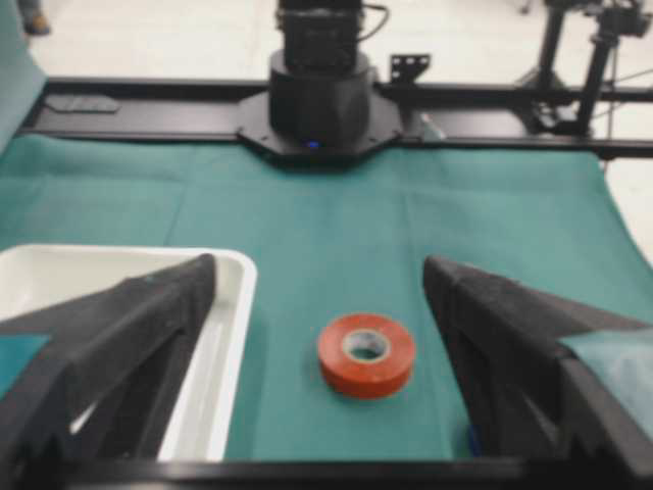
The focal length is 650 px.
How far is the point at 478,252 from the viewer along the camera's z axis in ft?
2.082

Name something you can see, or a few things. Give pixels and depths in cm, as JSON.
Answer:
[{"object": "red tape", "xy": [366, 353], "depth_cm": 52.2}]

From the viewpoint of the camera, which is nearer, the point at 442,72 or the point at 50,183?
the point at 50,183

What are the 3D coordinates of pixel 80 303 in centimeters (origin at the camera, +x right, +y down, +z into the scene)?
(-4.4, 1.2, 12.0)

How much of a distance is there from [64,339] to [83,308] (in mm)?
15

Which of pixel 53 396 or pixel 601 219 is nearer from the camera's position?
pixel 53 396

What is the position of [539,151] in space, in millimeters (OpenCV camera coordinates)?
(276, -110, 802)

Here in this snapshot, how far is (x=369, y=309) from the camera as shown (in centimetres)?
56.4

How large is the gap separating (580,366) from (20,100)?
0.874 meters

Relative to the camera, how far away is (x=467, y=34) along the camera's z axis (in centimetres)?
328.1

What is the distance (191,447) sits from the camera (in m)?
0.445

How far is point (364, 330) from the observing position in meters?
0.517

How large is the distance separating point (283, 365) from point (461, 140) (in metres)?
0.421

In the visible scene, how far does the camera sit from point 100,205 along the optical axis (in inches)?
27.08

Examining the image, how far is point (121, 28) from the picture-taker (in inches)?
130.72

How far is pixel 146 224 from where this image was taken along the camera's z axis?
66.3 cm

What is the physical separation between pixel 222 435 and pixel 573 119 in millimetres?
668

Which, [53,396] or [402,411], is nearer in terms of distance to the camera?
[53,396]
